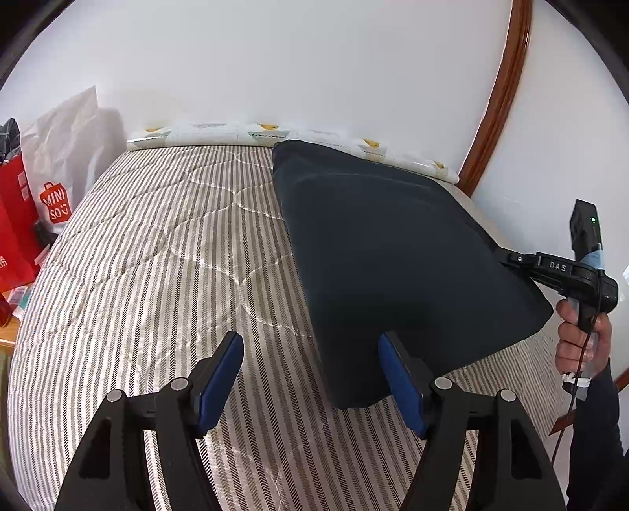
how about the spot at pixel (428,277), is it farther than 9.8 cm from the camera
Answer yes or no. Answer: Yes.
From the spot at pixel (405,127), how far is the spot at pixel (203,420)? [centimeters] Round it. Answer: 69
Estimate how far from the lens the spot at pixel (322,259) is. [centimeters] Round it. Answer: 17
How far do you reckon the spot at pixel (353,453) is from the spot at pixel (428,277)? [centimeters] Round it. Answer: 14
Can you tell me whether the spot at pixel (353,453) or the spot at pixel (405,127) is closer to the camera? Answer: spot at pixel (353,453)
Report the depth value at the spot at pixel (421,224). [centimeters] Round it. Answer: 22
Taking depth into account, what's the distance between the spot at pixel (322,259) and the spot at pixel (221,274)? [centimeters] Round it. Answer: 9
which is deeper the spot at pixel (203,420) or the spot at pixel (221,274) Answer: spot at pixel (221,274)
